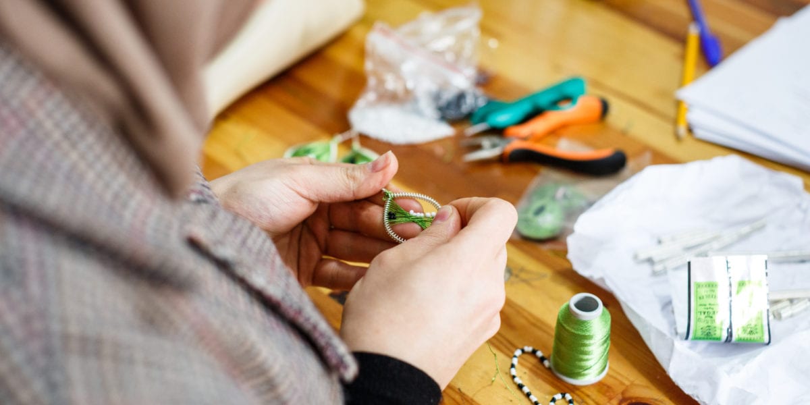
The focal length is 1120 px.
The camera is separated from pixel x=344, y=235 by 70.6 cm.
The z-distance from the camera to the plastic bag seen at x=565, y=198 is 77.3 cm.
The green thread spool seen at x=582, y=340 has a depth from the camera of 63.0 cm.
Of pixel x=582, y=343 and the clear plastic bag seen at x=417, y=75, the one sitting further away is the clear plastic bag seen at x=417, y=75.
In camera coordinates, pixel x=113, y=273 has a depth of 47.1 cm.
